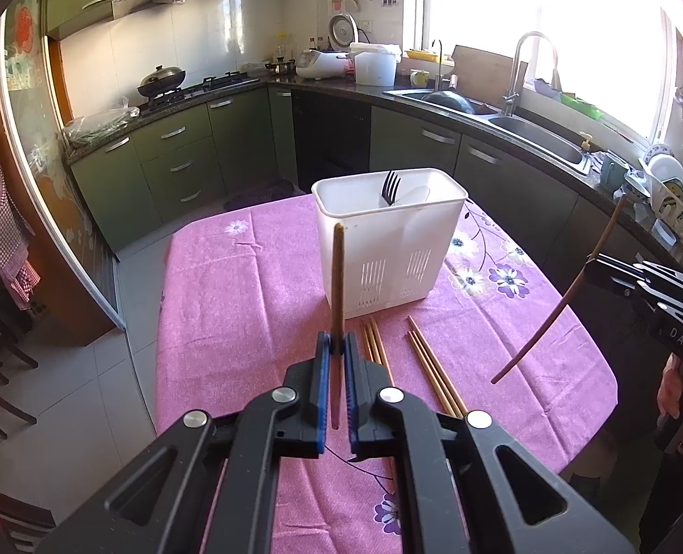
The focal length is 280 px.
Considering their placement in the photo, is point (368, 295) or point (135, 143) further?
point (135, 143)

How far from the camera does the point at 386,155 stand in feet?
3.411

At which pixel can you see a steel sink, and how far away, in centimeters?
[539,137], 80.2 centimeters

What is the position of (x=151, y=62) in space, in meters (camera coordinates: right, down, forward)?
(-1.274, -1.447, 1.147)

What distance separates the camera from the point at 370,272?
11.09 inches

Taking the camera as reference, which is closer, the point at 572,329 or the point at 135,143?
the point at 572,329

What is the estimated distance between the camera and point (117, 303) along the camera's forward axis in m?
1.146

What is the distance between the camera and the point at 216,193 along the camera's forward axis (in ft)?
5.476

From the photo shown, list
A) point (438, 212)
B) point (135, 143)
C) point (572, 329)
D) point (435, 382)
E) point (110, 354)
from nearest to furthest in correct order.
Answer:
point (438, 212) < point (435, 382) < point (572, 329) < point (110, 354) < point (135, 143)

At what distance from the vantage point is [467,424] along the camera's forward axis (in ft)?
0.217

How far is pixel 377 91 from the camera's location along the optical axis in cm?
97.4

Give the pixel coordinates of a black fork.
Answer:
[390, 187]

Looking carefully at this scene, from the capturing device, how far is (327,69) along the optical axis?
46.28 inches

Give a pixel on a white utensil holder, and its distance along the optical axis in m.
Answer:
(384, 250), 0.262 m

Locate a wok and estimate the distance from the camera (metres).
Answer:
[161, 80], 1.062 metres

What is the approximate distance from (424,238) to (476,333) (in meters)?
0.150

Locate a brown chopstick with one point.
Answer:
(337, 292)

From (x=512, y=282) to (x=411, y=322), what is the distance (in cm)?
19.0

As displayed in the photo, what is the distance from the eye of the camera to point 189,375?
281 mm

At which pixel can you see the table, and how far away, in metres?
(227, 302), 0.356 metres

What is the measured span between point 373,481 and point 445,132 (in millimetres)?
914

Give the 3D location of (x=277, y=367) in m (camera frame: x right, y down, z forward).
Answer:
(-0.070, 0.100, 0.295)

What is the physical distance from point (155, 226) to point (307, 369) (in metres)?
1.853
